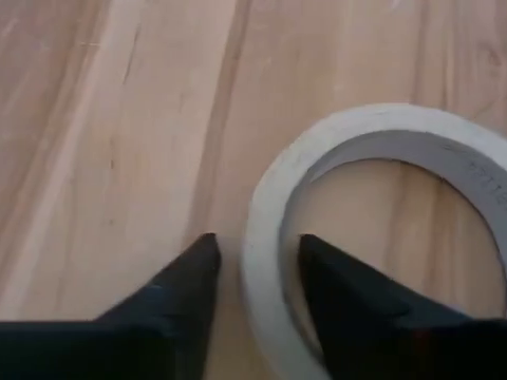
The distance separating the white tape roll @ (393, 128) from the fingertips is 55 mm.
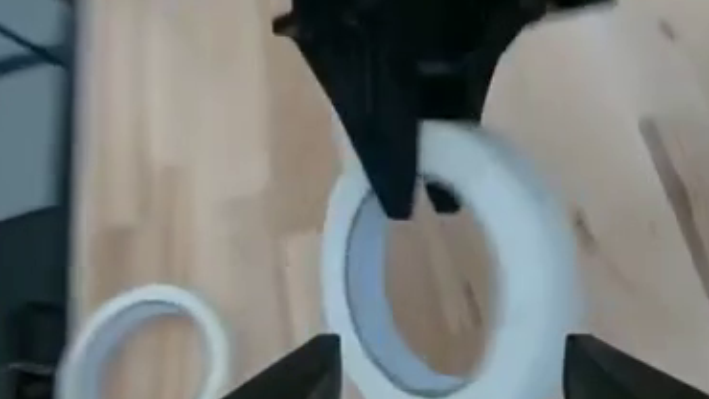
The distance separating the roll @ (449, 290) from the fingertips is 242 mm.
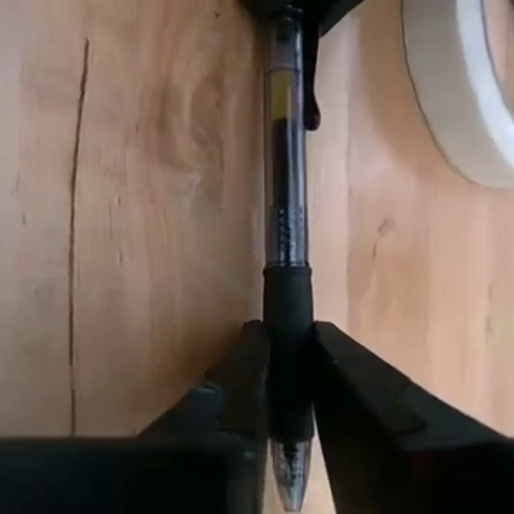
The distance separating the pen @ (284, 214) from the fingertips is 30 mm.
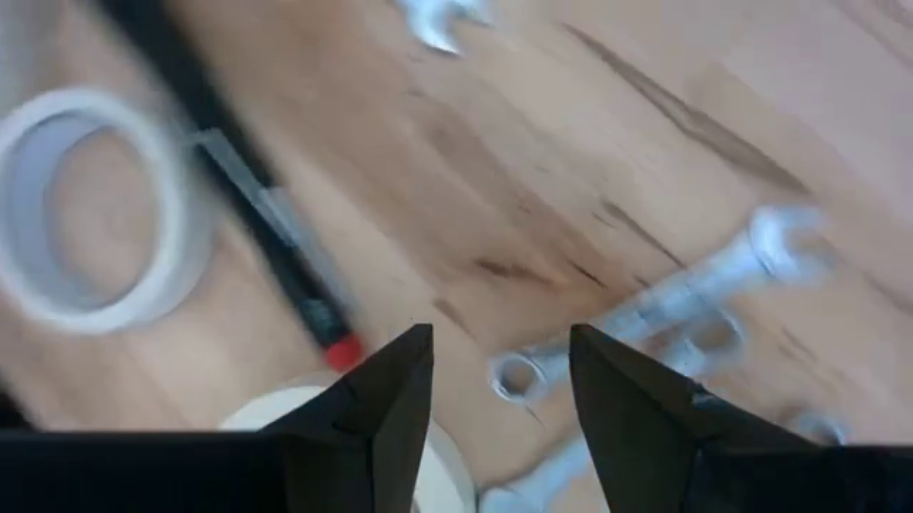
The distance separating the screwdriver @ (271, 227) from the fingertips is 117 mm.
